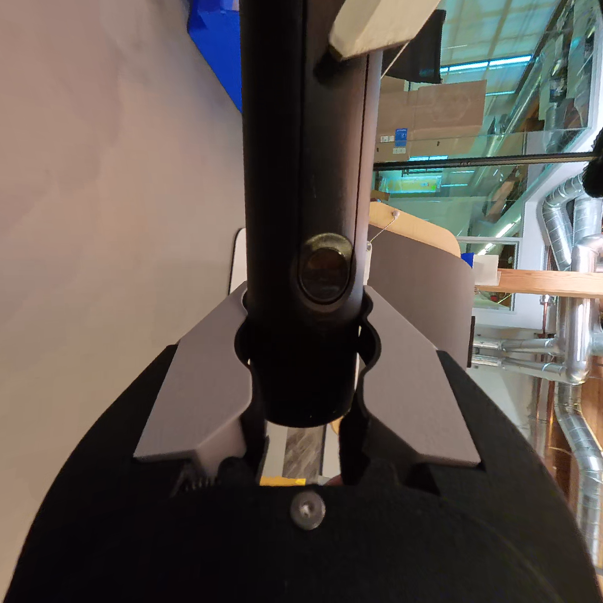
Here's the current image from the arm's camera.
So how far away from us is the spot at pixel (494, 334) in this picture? 4.09 meters
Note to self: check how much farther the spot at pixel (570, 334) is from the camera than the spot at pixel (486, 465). 2.47 meters
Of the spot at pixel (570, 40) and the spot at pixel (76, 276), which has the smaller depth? The spot at pixel (76, 276)
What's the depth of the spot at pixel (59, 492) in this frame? 0.05 meters
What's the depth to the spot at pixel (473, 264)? 1.63 meters
